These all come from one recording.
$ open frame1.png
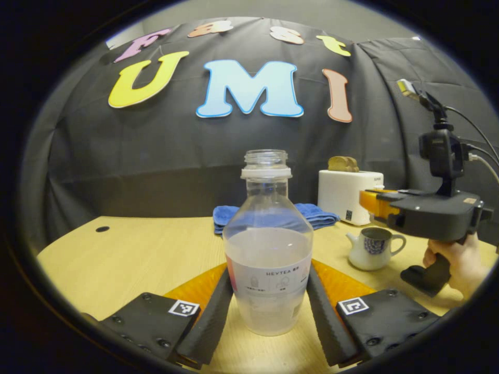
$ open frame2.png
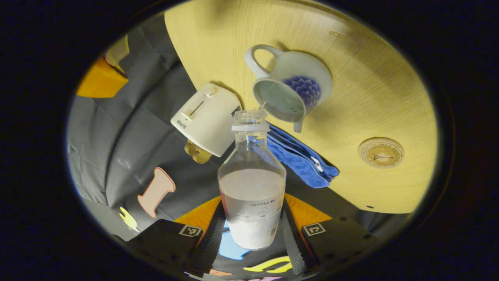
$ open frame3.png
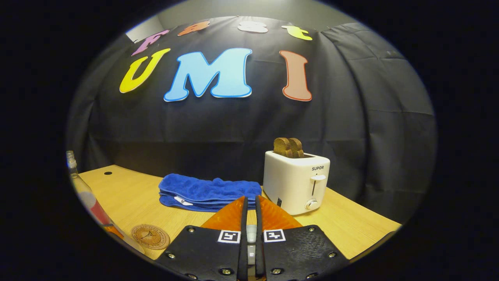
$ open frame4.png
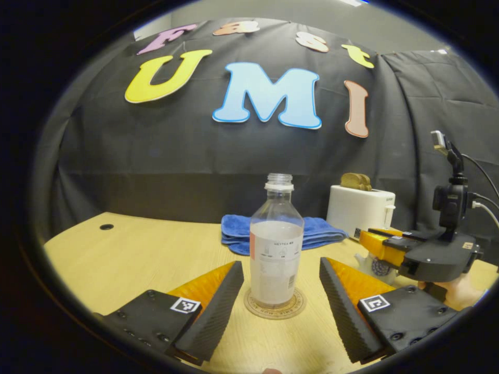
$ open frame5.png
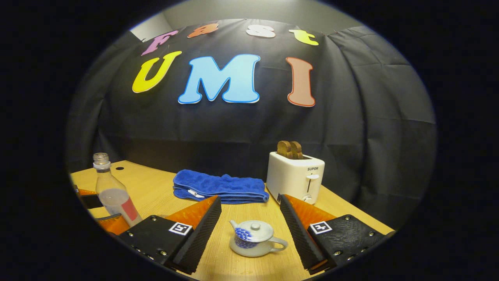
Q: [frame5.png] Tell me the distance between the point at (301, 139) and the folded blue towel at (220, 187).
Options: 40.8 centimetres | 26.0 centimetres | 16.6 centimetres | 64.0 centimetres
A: 40.8 centimetres
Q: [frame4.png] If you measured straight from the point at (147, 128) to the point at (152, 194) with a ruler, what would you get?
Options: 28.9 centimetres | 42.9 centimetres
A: 28.9 centimetres
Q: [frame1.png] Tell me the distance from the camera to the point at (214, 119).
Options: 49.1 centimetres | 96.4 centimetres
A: 49.1 centimetres
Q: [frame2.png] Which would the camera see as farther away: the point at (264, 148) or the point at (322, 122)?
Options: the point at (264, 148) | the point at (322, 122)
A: the point at (322, 122)
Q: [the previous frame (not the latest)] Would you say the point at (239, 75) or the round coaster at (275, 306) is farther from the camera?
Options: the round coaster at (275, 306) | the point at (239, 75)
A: the point at (239, 75)
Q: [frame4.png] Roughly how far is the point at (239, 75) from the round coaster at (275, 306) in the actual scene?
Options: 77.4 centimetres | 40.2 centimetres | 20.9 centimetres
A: 77.4 centimetres
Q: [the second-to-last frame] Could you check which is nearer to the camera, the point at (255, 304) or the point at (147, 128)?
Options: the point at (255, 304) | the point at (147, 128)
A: the point at (255, 304)
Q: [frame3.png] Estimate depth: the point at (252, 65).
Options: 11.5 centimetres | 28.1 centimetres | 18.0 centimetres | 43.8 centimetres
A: 43.8 centimetres
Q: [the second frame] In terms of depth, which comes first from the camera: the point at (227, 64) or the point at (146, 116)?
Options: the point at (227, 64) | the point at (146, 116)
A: the point at (227, 64)
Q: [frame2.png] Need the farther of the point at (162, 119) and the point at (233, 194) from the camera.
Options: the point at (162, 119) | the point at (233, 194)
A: the point at (162, 119)
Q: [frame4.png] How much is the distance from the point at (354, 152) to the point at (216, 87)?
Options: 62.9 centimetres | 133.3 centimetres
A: 62.9 centimetres
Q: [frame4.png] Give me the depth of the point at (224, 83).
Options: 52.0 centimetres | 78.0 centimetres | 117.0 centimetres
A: 52.0 centimetres
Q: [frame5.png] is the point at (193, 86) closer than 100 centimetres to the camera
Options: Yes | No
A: Yes
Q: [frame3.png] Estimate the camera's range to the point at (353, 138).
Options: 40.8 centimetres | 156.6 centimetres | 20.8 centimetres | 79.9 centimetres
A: 40.8 centimetres
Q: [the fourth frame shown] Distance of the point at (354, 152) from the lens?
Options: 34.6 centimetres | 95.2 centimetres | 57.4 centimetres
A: 57.4 centimetres
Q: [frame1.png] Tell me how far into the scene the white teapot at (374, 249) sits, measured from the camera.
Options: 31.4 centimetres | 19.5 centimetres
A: 19.5 centimetres
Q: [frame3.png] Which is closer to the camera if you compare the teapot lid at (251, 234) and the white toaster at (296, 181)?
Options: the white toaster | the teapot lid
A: the teapot lid
